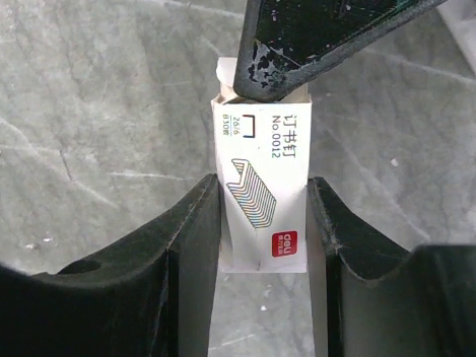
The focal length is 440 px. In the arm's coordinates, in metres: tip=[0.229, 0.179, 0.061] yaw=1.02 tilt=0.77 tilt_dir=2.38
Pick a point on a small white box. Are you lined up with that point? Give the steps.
Small white box: at (261, 130)
Where the gripper would land if it went straight down: (266, 187)
Gap right in the image ≈ -0.004 m
Gap up in the image ≈ 0.022 m
Image right, in the arm's axes = (cos(yaw), sin(yaw)) = (cos(1.02), sin(1.02)) = (0.523, 0.852)
Image up, in the arm's axes = (-sin(yaw), cos(yaw)) = (-0.852, 0.523)
Move = gap right × image right + gap up × image up = -0.004 × (0.523, 0.852) + 0.022 × (-0.852, 0.523) = (-0.021, 0.008) m
Target = tip + move = (0.229, 0.179) + (-0.021, 0.008) = (0.208, 0.187) m
Distance to move = √((-0.021)² + 0.008²) = 0.022 m
Lined up (within 0.02 m)? 0.022 ≥ 0.02, so no
